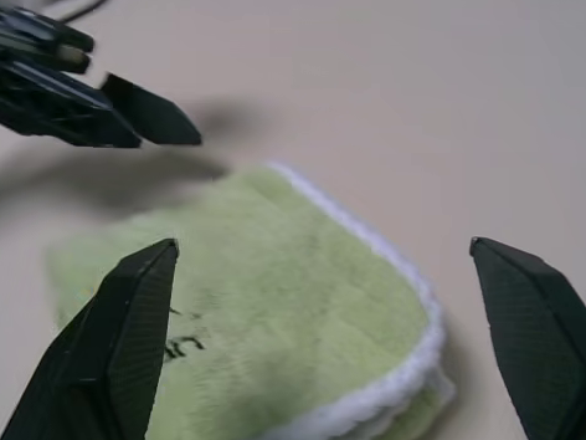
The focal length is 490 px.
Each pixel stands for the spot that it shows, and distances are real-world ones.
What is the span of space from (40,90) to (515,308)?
0.249 m

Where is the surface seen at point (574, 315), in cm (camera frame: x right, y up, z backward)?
(4.9, -1.6, -8.5)

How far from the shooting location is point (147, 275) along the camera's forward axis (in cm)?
10.5

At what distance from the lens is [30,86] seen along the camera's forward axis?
252 mm

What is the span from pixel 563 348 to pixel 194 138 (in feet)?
0.856

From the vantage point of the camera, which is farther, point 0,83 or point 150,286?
point 0,83

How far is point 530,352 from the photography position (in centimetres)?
9.1

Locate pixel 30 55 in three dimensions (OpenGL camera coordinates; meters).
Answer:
(-0.139, 0.087, -0.256)

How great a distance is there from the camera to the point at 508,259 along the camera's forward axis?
0.344 ft

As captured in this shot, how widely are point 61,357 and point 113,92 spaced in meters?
0.250

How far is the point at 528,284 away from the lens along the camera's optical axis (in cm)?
9.5

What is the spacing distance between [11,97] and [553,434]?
28.1cm

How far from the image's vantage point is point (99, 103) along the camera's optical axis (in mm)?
254

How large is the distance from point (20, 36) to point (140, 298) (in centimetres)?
22.3

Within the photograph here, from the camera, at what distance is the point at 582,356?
7.6 centimetres

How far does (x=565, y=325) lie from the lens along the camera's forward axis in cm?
8.2

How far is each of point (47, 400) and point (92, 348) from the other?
1.2cm

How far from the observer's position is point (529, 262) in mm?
102

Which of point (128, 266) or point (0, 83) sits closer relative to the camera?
point (128, 266)

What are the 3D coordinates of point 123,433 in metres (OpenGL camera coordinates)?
(-0.030, -0.038, -0.085)
